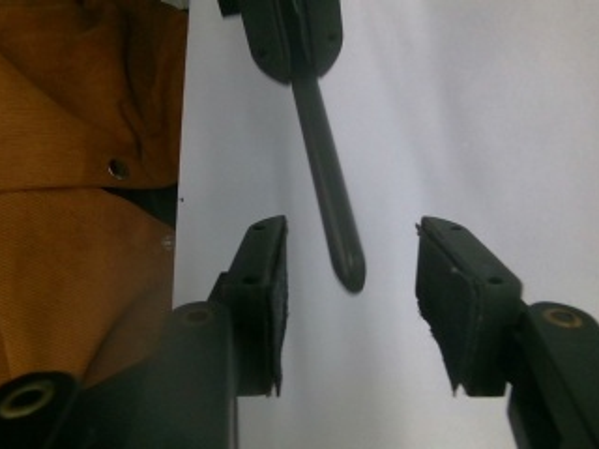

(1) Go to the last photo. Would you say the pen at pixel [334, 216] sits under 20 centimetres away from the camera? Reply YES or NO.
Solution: YES.
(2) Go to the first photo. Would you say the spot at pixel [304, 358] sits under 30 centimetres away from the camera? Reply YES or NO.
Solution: YES.
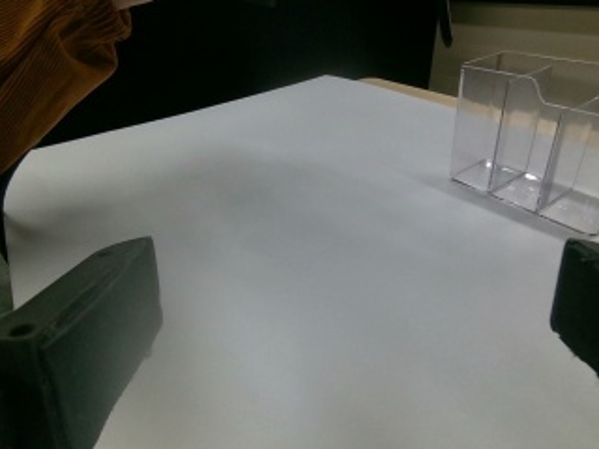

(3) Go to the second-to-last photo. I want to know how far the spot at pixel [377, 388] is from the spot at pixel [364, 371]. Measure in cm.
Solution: 0.9
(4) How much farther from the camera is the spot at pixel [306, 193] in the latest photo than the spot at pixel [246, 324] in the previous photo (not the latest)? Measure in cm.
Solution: 28.8
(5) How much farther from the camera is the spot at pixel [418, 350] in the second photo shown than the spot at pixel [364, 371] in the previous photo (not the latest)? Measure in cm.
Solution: 3.3
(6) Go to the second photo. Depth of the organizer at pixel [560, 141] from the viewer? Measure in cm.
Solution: 26.6
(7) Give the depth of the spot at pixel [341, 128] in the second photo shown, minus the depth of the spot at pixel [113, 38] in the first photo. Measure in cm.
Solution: 16.6
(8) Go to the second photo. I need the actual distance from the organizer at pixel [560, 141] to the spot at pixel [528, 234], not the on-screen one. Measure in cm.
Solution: 6.8
